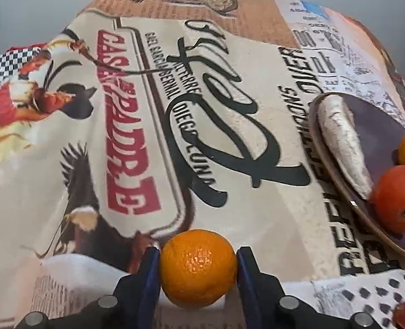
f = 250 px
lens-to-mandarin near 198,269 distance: 9.9 cm
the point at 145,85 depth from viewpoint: 24.0 cm
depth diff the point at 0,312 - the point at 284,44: -25.5 cm
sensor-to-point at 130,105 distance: 21.5 cm
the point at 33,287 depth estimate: 11.1 cm
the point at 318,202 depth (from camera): 16.0 cm
